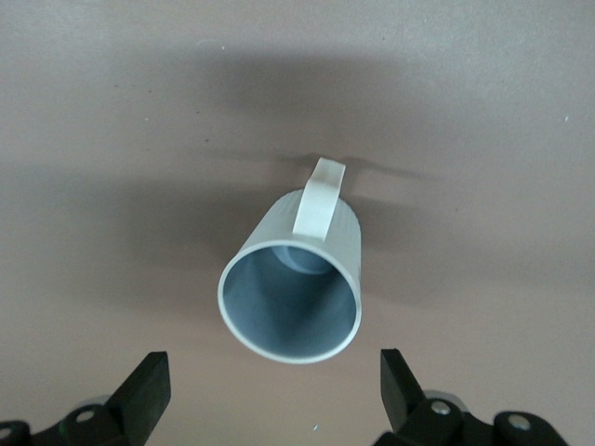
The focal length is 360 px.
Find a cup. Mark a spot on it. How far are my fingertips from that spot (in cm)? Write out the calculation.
Where the fingertips would meet: at (276, 355), depth ≈ 16.4 cm
Cup: at (290, 299), depth ≈ 27.3 cm
Ahead = object depth − fingertip depth = 27.3 − 16.4 = 10.9 cm
Right of the fingertips ≈ 0.4 cm
Down from the fingertips ≈ -0.3 cm
Straight-line distance = √(ahead² + right² + down²) = √(10.9² + 0.4² + (-0.3)²) = 10.9 cm
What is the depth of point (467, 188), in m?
0.254
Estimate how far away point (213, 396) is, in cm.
39.7
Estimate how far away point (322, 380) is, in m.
0.357
